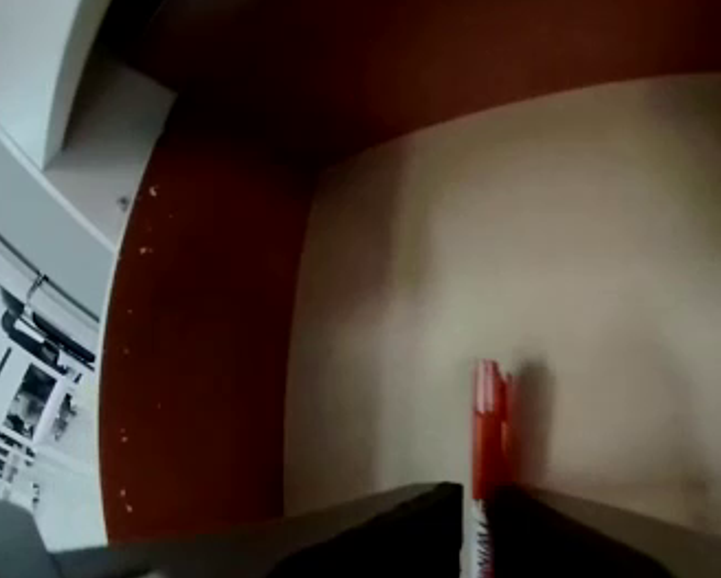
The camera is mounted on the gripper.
- Taking depth into account, what's the distance between the red marker pen at (482, 423) and the surface at (530, 29)? It may not be in the frame, in which case answer n/a.
- 16.1 cm
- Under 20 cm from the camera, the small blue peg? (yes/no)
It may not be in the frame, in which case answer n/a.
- n/a
